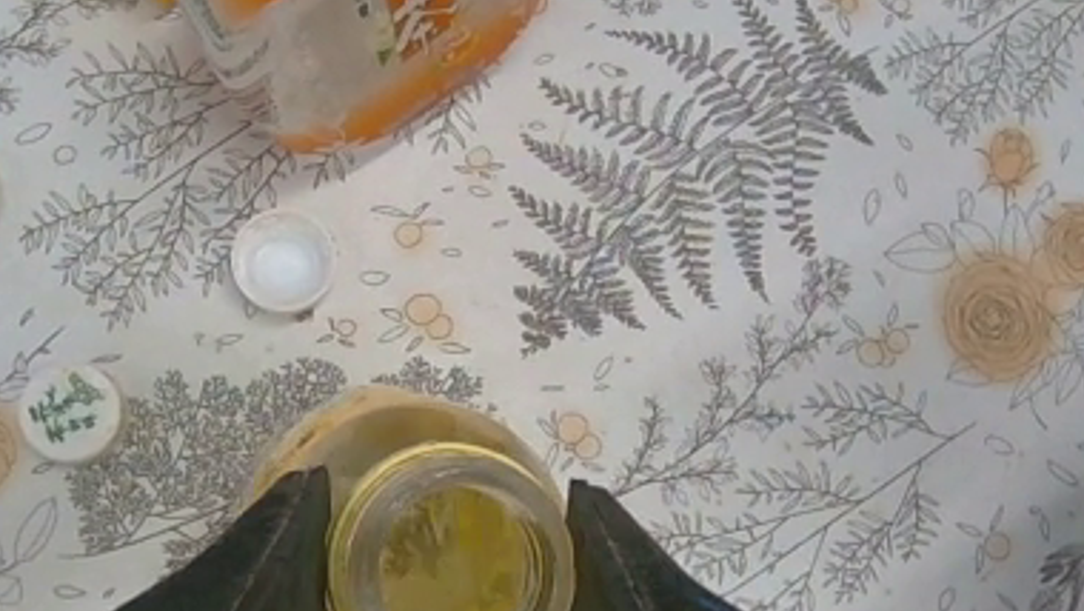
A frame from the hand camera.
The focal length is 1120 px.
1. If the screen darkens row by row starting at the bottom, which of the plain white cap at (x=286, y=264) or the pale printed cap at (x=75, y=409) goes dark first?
the pale printed cap
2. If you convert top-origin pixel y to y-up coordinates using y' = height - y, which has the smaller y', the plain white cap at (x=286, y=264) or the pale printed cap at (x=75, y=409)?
the pale printed cap
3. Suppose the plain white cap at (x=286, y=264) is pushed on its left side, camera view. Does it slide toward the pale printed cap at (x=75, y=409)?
no
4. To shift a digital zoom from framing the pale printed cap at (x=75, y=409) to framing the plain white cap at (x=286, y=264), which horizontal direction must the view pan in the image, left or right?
right
